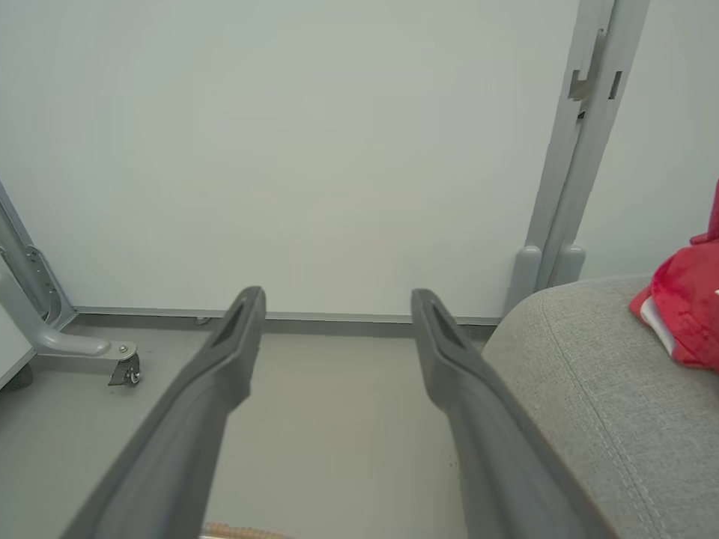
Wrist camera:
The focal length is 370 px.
Pixel (541, 159) has a depth from the camera of 590 millimetres.
Straight-line distance, pixel (64, 227) to pixel (499, 34): 809 millimetres.
From where the picture was taken, pixel (116, 87) is about 564 millimetres away.
The camera is separated from pixel (302, 293) by 732 millimetres.
Comparing pixel (499, 34) and pixel (64, 227), the smaller distance from the camera belongs to pixel (499, 34).
